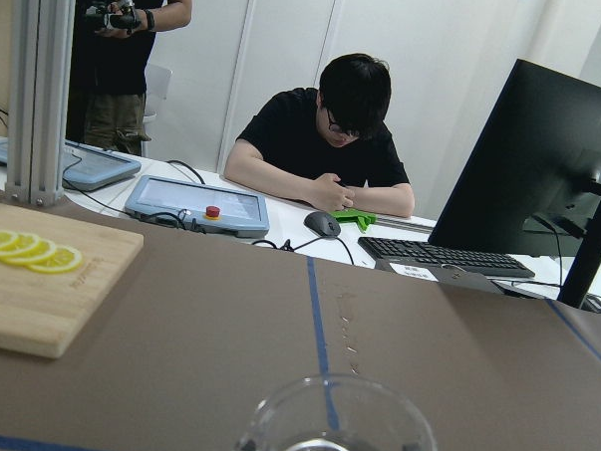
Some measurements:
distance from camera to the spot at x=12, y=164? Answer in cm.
about 60.7 cm
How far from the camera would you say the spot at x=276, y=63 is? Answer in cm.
about 240.8 cm
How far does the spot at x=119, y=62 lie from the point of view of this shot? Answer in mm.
about 1509 mm
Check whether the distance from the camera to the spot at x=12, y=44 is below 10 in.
nope
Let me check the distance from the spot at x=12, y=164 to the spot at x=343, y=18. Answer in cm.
about 208.1 cm
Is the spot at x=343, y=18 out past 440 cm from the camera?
nope
